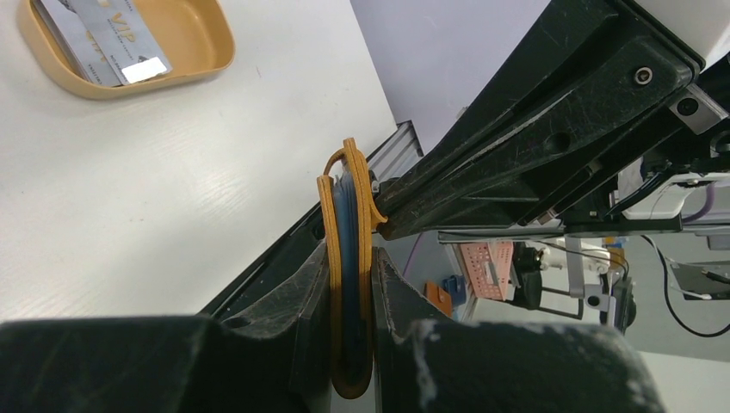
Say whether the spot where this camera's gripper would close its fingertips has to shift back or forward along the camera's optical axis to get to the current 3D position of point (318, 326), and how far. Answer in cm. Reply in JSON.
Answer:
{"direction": "back", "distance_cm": 6.5}

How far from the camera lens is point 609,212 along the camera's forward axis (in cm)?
46.0

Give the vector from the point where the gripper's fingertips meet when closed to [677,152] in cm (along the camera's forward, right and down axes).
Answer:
(6.9, 18.7, -5.1)

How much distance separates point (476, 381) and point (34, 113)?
43.4cm

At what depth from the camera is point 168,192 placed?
1.352 feet

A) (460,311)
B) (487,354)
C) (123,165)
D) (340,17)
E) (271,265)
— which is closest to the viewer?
(487,354)

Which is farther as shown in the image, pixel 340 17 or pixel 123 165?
pixel 340 17

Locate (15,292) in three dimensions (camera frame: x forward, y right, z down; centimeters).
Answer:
(30.6, -29.4, 6.7)

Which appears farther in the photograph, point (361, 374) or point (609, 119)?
point (609, 119)

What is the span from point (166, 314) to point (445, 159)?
389 millimetres

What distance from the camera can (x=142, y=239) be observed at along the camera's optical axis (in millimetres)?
387

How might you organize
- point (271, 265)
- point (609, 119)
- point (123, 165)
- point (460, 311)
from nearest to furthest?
point (609, 119)
point (123, 165)
point (271, 265)
point (460, 311)

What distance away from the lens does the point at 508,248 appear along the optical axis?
115.3 centimetres

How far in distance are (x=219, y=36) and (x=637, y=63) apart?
1.493ft

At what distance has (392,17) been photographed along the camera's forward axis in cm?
73.9

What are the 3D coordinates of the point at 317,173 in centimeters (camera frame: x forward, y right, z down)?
(60.8, -8.6, -6.1)

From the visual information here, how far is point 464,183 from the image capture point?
157mm

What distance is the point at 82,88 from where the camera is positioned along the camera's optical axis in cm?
32.9

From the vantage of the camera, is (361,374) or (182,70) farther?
(182,70)

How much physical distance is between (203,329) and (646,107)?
0.155 metres

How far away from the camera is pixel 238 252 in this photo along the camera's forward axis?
47.9cm

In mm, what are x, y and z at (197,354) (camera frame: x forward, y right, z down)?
(34, -16, 13)

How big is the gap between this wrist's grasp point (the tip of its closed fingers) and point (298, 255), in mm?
421

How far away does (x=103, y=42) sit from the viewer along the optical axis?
344mm

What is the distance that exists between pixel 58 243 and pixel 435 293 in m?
0.704

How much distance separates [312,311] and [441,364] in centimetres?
5.4

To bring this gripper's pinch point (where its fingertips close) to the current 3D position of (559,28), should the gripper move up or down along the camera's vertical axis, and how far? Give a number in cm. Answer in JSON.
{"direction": "up", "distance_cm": 8.5}
